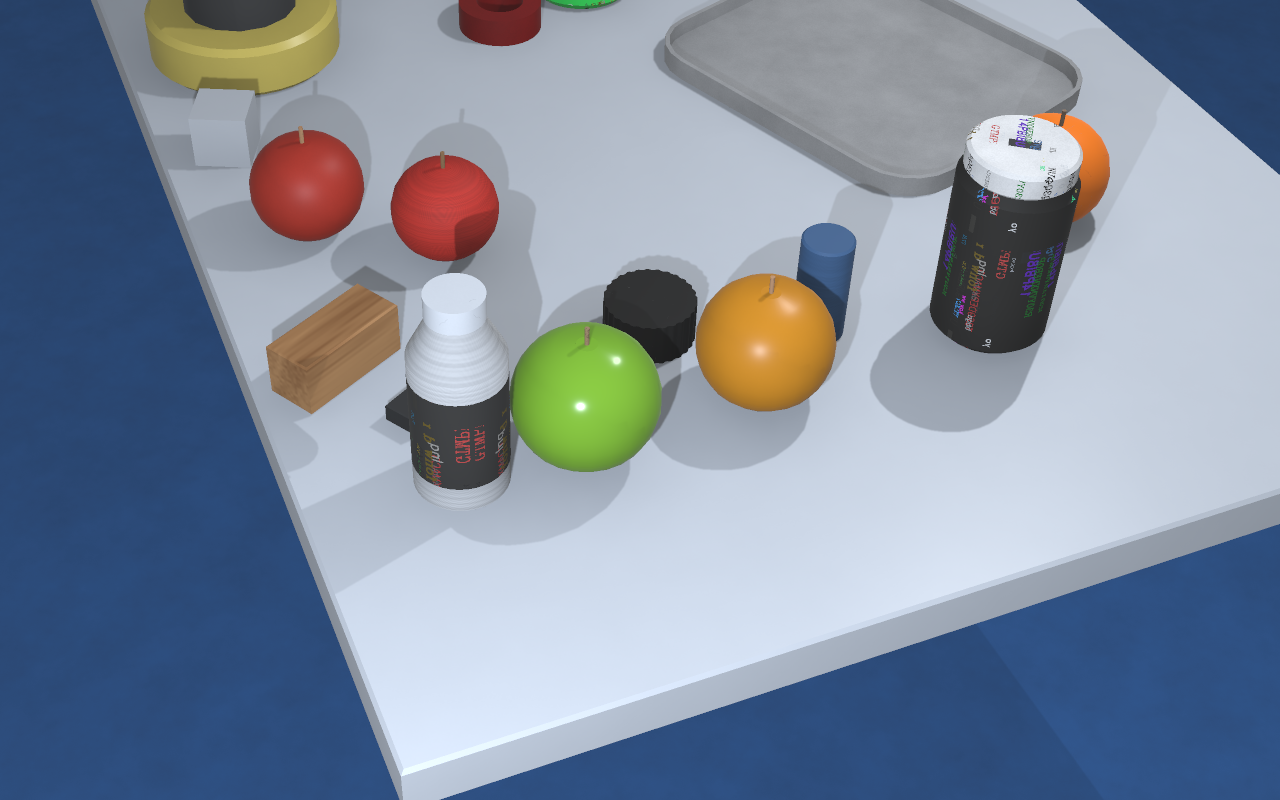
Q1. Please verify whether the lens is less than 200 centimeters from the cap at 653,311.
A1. yes

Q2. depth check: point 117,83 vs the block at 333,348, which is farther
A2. point 117,83

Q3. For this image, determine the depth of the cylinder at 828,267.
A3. 94.1 centimeters

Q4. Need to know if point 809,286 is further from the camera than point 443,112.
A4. no

